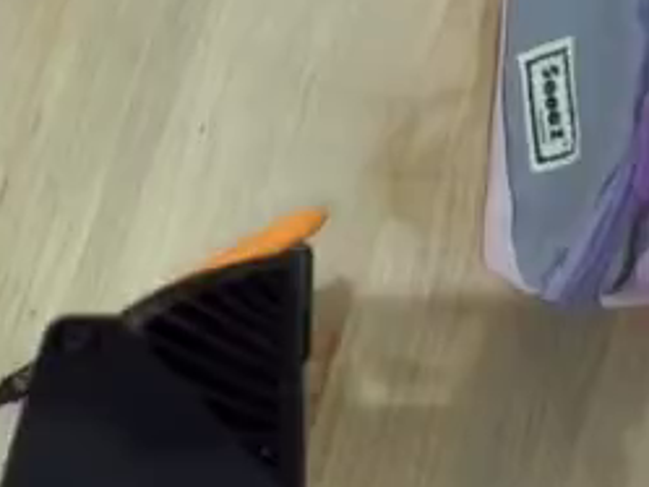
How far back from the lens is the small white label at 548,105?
I'd say 11.6 inches.
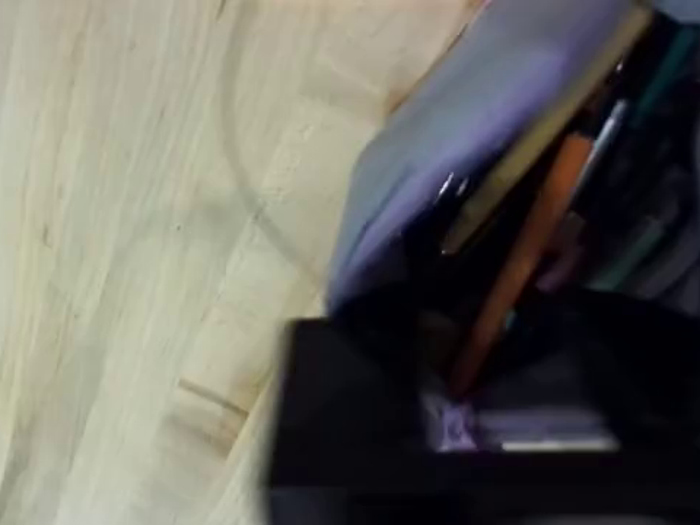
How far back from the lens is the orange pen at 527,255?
I'd say 8.1 inches.
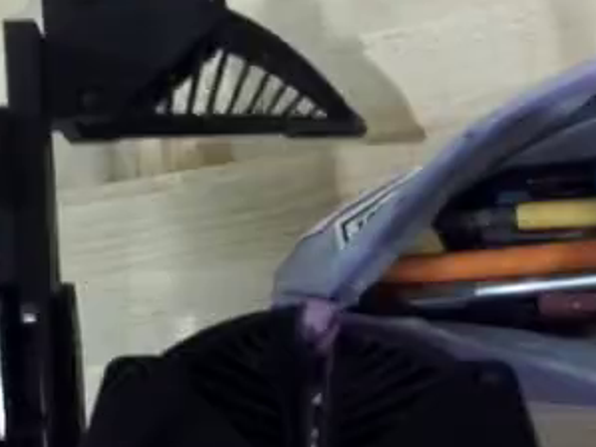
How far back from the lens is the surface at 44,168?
I'd say 7.5 inches.
